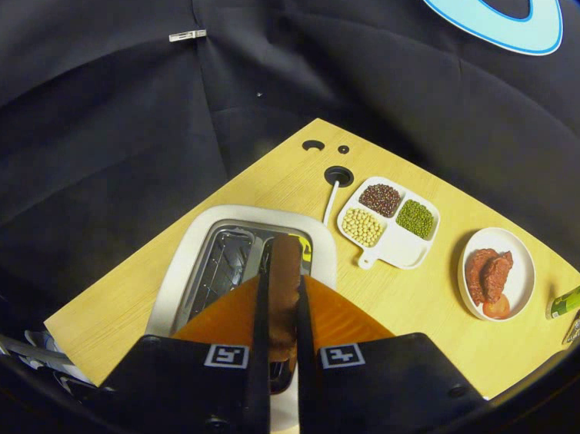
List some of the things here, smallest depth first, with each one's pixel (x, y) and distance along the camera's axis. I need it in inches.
1. brown meat piece: [479, 258], 12.1 in
2. white divided plate: [397, 246], 13.4 in

